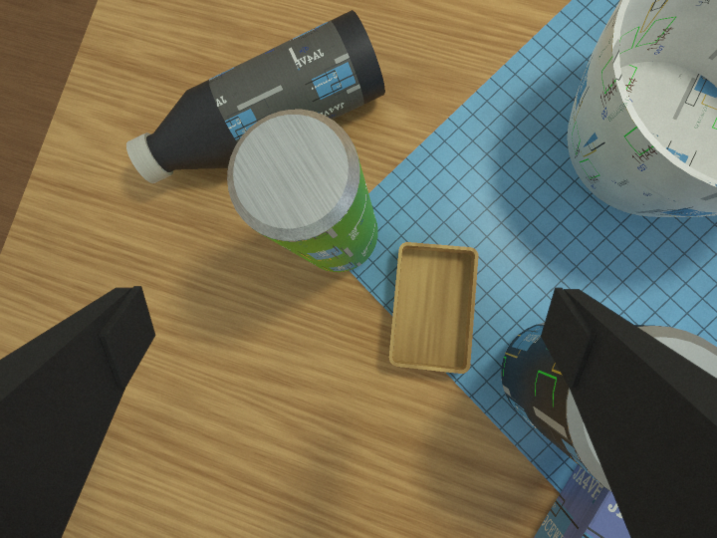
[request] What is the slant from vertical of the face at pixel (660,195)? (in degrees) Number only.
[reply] 6
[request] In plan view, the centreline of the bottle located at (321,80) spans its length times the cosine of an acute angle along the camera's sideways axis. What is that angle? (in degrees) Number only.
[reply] 24
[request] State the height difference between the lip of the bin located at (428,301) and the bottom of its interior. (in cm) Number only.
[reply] 1.5
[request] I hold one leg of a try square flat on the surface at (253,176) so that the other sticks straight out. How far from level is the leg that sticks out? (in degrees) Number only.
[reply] 90
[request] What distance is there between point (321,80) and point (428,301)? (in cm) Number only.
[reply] 15.2
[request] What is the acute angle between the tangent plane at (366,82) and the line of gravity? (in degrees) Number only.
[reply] 27
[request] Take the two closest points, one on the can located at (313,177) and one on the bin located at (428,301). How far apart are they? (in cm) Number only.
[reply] 1.6
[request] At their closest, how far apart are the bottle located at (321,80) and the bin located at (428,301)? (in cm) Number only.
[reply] 9.4
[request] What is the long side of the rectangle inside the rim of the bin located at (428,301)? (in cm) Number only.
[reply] 7.3
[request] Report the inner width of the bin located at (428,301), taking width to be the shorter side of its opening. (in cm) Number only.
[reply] 4.5
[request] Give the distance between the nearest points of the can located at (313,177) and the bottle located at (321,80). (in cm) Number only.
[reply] 4.1
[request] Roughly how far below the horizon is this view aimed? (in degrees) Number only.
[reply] 82
